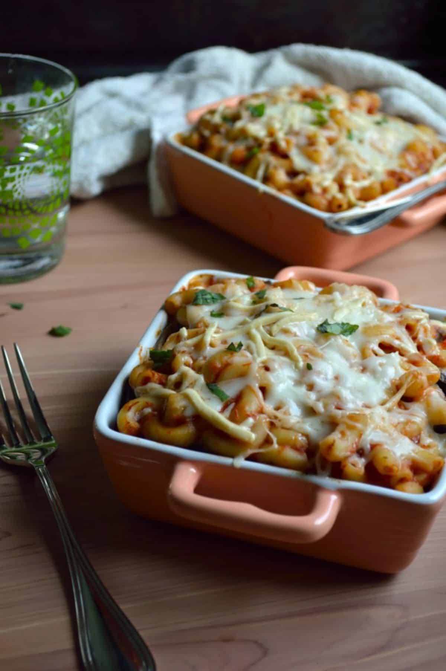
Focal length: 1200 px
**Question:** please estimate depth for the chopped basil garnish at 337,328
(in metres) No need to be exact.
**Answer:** 0.57 metres.

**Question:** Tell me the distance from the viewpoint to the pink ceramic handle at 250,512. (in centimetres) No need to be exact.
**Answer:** 49 centimetres.

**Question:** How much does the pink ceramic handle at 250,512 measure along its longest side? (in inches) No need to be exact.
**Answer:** 3 inches.

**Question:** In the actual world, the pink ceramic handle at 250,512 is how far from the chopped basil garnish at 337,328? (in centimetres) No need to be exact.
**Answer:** 11 centimetres.

